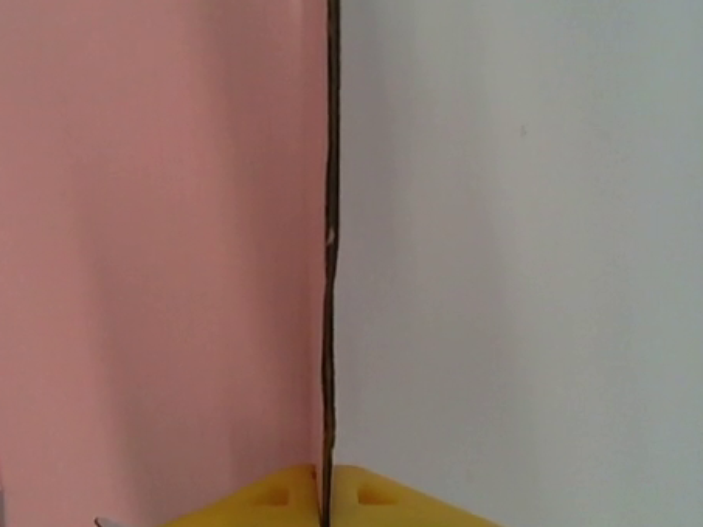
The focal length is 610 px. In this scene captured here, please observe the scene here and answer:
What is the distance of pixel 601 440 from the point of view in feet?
1.108

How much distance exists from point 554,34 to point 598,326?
0.150 meters

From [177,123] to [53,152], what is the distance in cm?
3.8

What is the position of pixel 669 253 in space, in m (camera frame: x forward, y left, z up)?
(0.360, -0.184, 0.006)

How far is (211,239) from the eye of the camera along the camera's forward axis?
0.637 ft

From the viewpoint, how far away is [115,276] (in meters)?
0.181

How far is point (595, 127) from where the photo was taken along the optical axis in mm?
313

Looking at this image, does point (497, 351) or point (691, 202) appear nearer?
point (497, 351)

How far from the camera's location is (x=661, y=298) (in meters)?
0.360

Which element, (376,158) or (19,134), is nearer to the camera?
(19,134)

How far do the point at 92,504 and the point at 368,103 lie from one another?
16.9cm

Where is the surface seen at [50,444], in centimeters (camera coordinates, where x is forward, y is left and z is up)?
(17.7, 9.1, -5.5)

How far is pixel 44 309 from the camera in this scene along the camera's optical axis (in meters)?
0.174

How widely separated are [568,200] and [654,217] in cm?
7.7

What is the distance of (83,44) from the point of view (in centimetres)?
17.3

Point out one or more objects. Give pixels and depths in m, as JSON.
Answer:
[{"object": "paper box", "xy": [129, 202], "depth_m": 0.182}]

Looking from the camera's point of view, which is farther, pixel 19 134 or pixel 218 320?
pixel 218 320

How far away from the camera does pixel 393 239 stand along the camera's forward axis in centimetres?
24.6
